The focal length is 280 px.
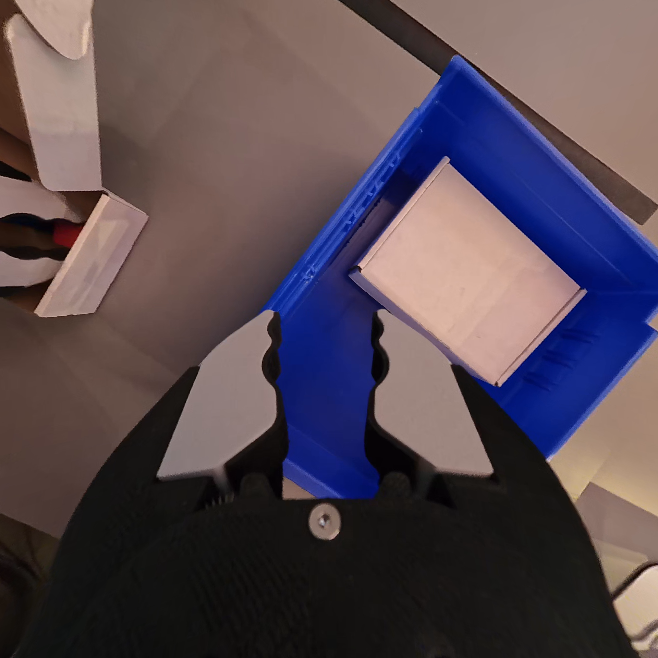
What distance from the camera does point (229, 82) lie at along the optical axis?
9.40 inches

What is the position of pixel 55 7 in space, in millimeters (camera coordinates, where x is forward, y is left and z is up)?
(119, 118, 139)

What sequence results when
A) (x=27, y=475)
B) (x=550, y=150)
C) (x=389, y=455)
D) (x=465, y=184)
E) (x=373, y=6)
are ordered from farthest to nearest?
(x=27, y=475) > (x=373, y=6) > (x=465, y=184) > (x=550, y=150) > (x=389, y=455)

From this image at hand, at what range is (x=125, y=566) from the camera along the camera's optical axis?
0.045 metres

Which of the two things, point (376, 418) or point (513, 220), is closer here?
point (376, 418)

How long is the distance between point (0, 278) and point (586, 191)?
379 mm

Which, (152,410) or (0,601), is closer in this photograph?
(152,410)

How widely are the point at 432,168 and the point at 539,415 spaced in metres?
0.211

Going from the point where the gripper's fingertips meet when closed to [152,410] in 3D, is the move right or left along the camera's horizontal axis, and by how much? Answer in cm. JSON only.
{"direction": "left", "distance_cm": 4.8}

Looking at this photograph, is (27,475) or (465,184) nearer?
(465,184)

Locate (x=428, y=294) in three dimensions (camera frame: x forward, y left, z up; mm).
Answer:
(216, -78, 27)

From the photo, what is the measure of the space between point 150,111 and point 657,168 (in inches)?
18.70

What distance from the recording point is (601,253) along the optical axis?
0.642ft

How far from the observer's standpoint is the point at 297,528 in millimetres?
49

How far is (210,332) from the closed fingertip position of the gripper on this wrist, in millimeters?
167

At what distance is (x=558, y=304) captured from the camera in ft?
0.725

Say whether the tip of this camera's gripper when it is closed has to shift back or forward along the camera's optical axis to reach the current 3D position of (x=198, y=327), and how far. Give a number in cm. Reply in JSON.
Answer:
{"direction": "forward", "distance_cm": 12.1}

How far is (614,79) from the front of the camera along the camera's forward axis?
0.837 feet

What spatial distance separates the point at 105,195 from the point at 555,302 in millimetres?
349

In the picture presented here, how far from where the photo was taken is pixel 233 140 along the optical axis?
245mm

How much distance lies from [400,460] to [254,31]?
34.0cm

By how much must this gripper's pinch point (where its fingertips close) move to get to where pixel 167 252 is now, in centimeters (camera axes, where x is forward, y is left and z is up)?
(11.0, 14.8, 6.4)

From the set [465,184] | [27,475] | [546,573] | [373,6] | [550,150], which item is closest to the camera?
[546,573]

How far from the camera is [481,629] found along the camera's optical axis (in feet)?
0.127

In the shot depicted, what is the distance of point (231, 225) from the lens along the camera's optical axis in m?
0.255

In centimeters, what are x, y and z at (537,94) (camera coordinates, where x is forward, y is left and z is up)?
(25.4, -19.1, 21.5)

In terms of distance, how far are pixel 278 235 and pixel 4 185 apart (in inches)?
6.97
